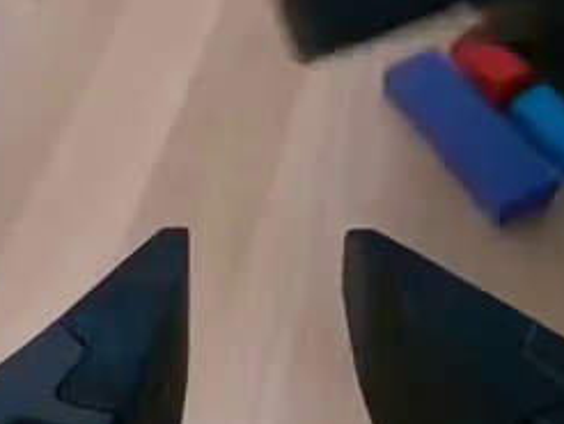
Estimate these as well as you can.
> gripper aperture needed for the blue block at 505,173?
Approximately 1.1 inches
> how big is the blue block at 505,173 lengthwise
Approximately 3.0 inches
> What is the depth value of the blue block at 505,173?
Approximately 10.2 inches
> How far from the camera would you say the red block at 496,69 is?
Approximately 11.1 inches
